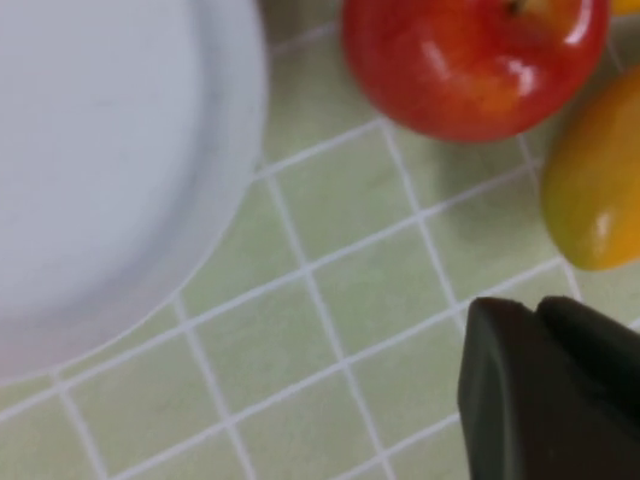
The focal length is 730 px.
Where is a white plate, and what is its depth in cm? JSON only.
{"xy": [27, 118], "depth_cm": 24.6}
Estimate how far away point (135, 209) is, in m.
0.25
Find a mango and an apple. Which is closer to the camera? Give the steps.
Mango: at (592, 185), depth ≈ 24.1 cm
Apple: at (474, 16), depth ≈ 20.4 cm
Comparison: 20.4 < 24.1
Closer: apple
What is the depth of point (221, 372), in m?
0.27
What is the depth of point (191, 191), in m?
0.25
